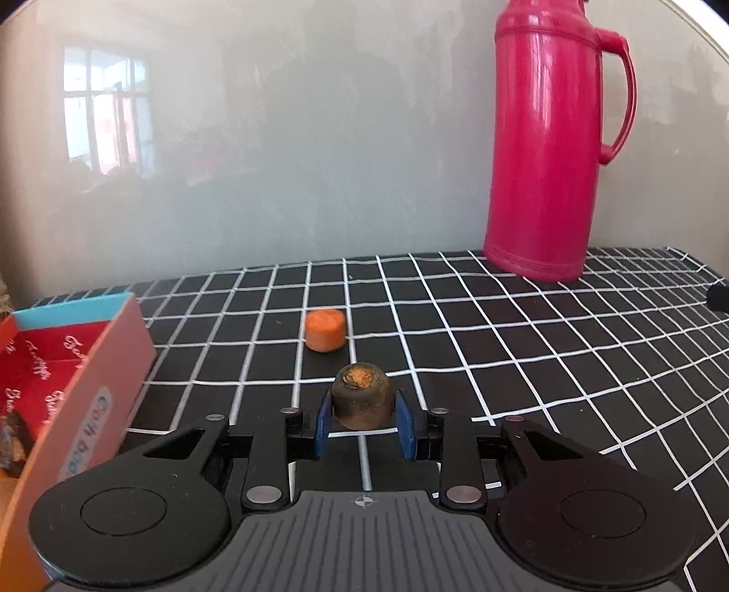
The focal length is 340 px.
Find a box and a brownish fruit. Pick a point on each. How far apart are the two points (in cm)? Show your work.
Box: at (92, 414), depth ≈ 14.1 cm
Brownish fruit: at (363, 393), depth ≈ 13.6 cm
Offset in the image plane ≈ 15.6 cm
Depth offset = 14.1 − 13.6 = 0.5 cm
Distance = √(offset in the image plane² + depth offset²) = √(15.6² + 0.5²) = 15.6 cm
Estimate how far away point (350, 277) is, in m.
0.355
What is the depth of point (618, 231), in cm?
45.3
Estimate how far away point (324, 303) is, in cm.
31.1
